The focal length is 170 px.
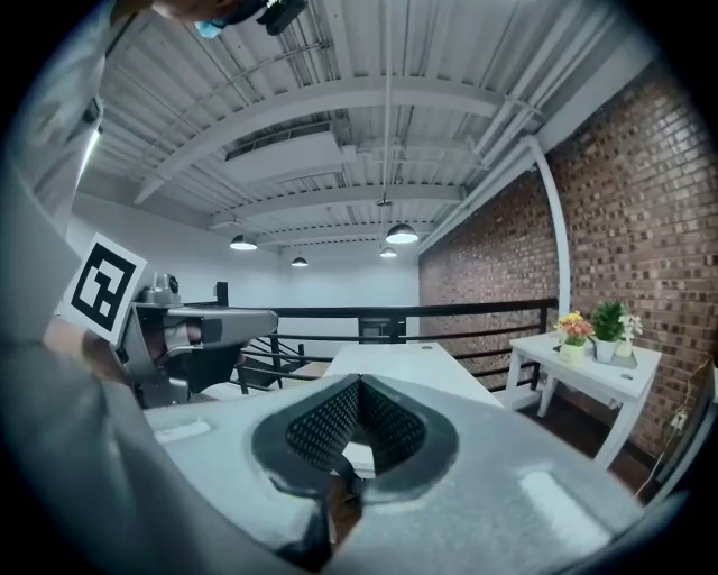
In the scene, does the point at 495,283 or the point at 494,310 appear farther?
the point at 495,283

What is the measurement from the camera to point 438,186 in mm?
2738

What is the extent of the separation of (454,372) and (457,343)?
3180 mm

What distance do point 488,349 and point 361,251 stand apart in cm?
509.6

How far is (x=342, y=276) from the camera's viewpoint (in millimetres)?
6240

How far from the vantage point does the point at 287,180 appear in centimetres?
201.9

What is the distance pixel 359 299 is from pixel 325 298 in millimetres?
1268

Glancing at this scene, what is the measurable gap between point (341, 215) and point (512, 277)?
3.832m

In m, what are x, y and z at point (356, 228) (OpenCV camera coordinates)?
(-0.162, -1.760, 4.845)

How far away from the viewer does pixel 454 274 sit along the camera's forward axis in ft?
11.401

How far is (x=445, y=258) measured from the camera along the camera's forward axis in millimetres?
3931

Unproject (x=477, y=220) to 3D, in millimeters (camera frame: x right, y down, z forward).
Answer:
(1963, -1145, 2442)

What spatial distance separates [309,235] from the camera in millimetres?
4927

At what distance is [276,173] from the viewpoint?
5.960 feet

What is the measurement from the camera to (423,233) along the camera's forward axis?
477.8cm

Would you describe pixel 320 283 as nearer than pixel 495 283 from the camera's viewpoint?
No

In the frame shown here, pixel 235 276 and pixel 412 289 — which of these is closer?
pixel 235 276

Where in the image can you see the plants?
(611,319)
